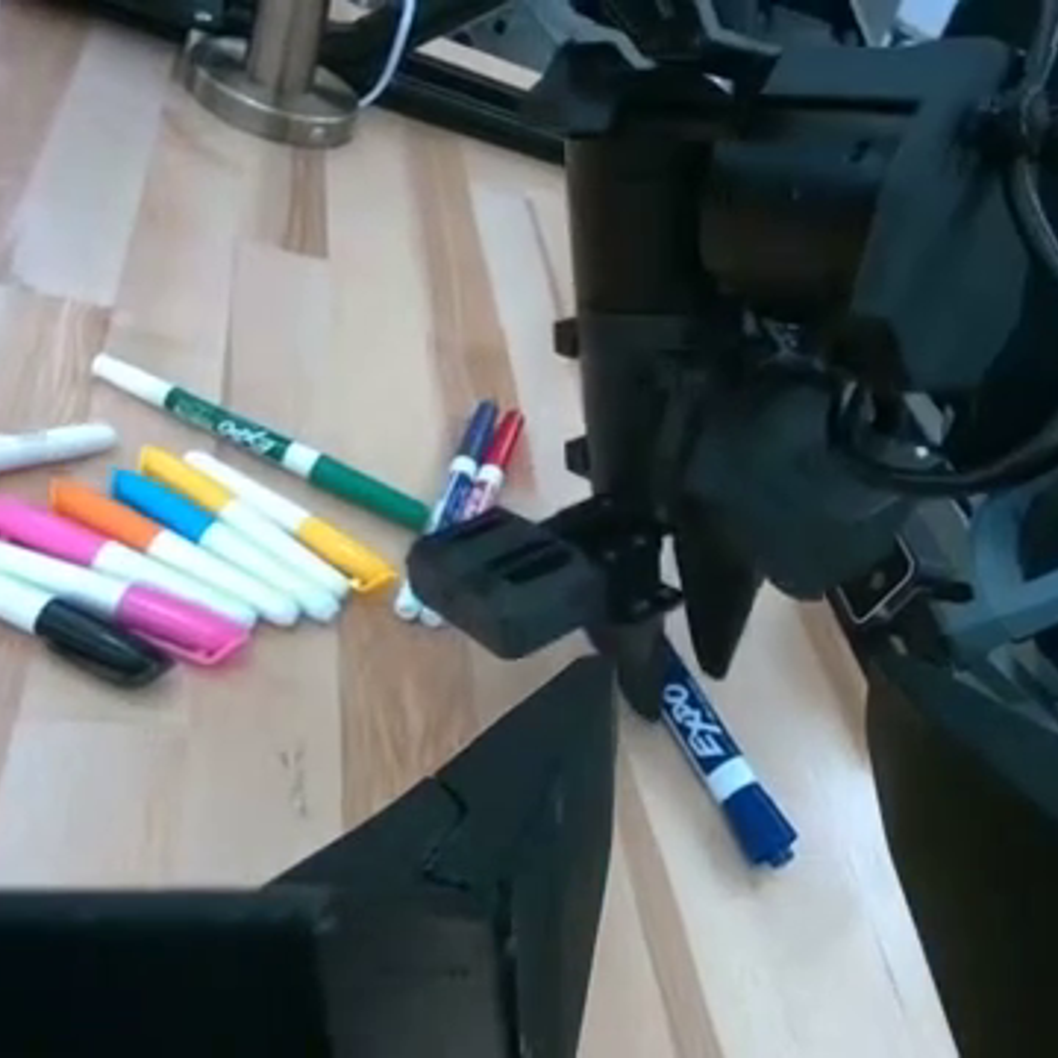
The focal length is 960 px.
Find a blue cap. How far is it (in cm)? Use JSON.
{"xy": [145, 495], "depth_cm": 31.7}
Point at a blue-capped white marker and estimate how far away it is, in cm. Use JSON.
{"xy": [765, 836], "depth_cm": 32.5}
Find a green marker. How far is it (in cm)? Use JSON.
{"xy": [348, 483], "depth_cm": 36.6}
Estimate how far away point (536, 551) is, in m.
0.29
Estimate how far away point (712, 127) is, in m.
0.24
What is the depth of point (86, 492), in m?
0.31
